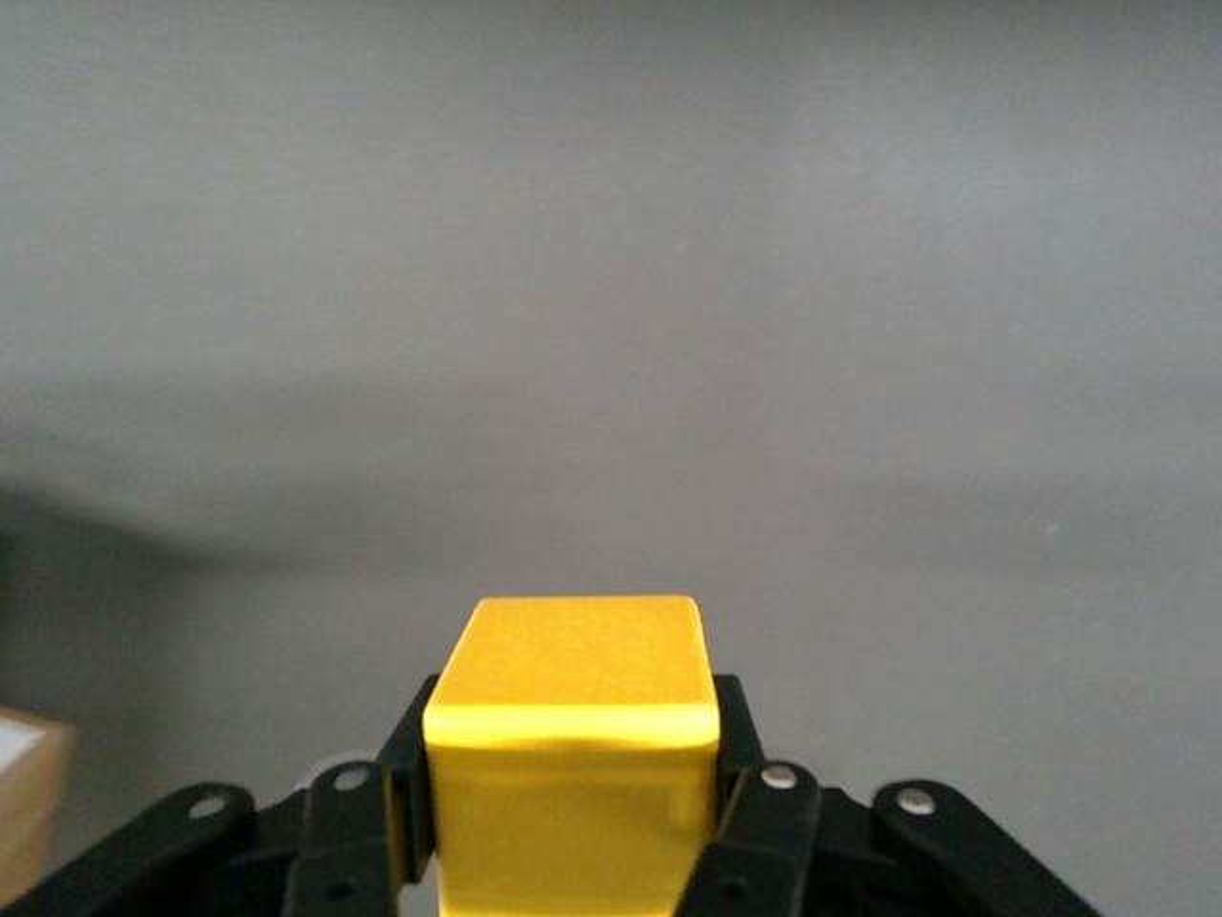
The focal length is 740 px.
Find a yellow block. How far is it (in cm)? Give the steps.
Pixel: (569, 734)
Endpoints: (426, 756), (716, 756)
Size in the image = 716 − 426 = 290 px
Physical size ≈ 4.7 cm
Depth = focal length × physical size / size in the image = 740 × 4.7 / 290 = 12.0 cm
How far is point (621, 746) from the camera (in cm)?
11.5
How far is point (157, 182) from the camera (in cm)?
41.2
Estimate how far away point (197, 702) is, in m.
0.53
